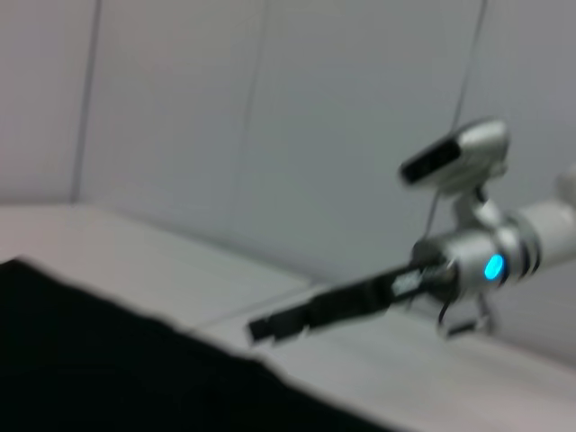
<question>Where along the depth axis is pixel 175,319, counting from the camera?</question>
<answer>63.3 cm</answer>
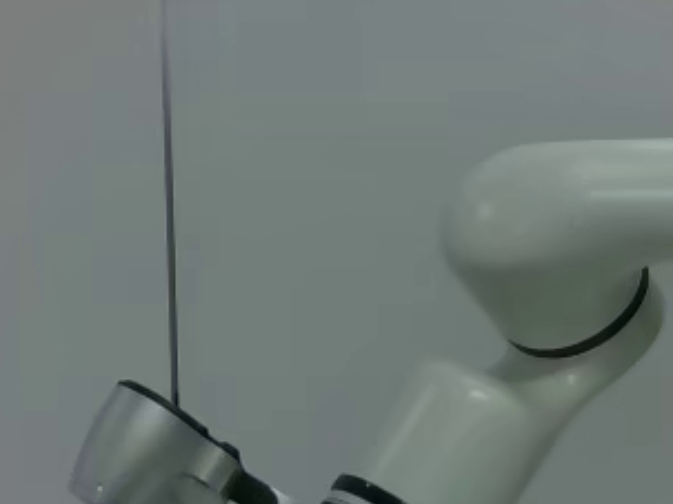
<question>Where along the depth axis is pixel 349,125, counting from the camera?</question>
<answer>76.3 cm</answer>
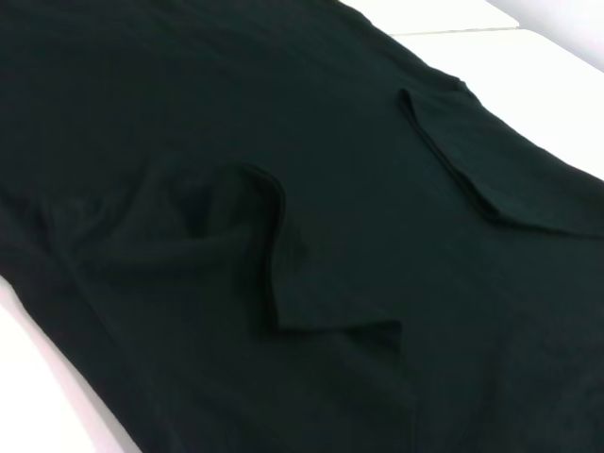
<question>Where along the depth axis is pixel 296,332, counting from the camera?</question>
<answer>26.5 cm</answer>
